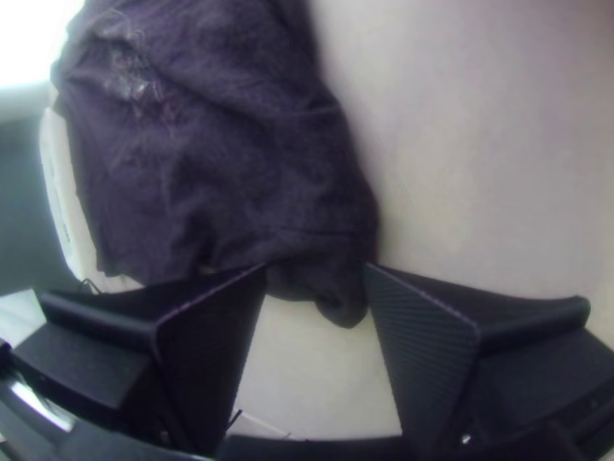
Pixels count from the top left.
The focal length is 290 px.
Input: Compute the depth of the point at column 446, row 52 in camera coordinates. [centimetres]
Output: 9.8
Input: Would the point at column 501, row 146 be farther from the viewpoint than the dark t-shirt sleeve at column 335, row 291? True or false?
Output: false
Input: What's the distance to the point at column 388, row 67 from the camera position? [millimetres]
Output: 114
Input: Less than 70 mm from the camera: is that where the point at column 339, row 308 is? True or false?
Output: false
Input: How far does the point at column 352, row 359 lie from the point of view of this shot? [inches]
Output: 7.6
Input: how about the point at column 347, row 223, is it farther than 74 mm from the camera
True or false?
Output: true
